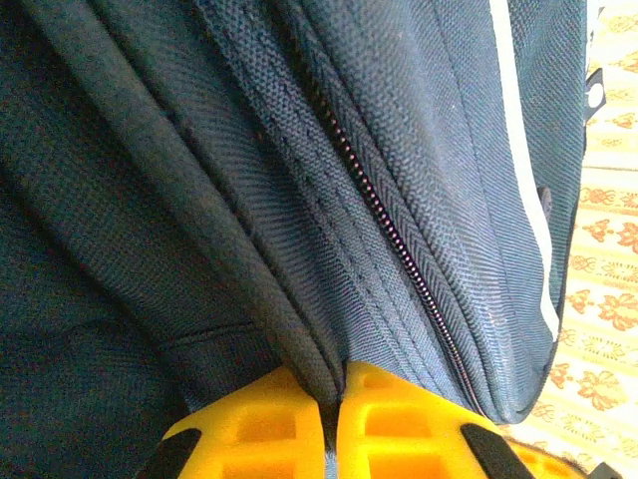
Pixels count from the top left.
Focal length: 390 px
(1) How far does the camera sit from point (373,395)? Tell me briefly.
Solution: Point (373,395) sits 7.3 centimeters from the camera.
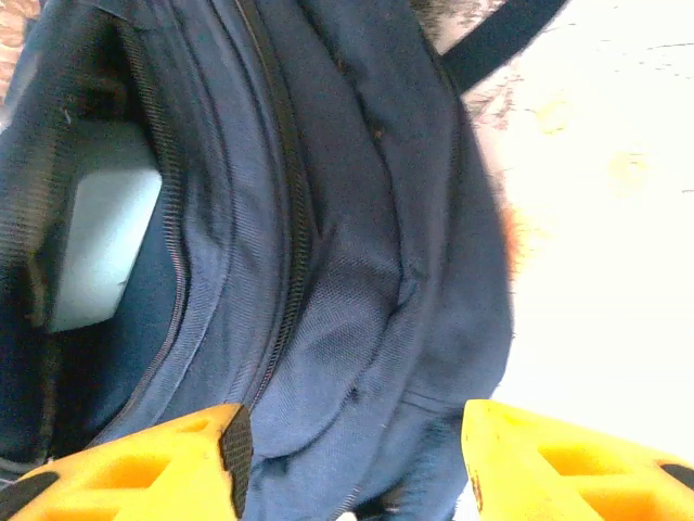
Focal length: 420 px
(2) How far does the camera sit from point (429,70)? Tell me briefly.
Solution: Point (429,70) sits 17.2 centimeters from the camera.
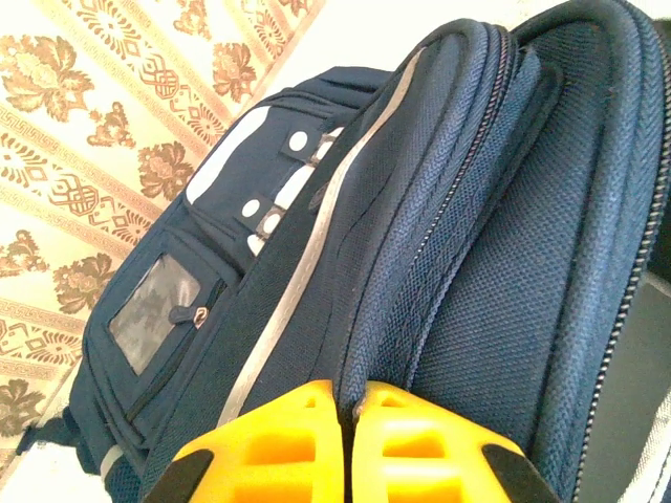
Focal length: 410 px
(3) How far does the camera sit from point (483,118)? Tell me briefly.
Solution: Point (483,118) sits 9.4 centimeters from the camera.
